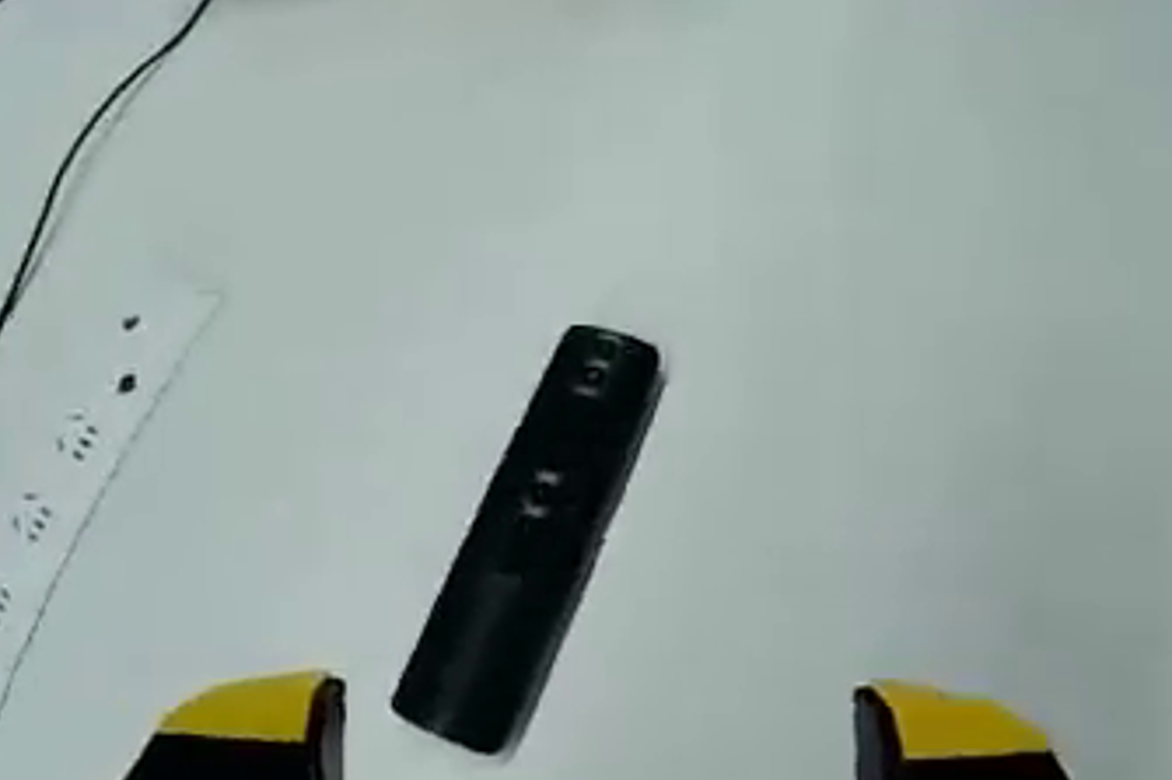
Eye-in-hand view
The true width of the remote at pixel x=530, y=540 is 4 cm.
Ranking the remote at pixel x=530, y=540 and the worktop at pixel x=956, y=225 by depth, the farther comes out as the worktop.
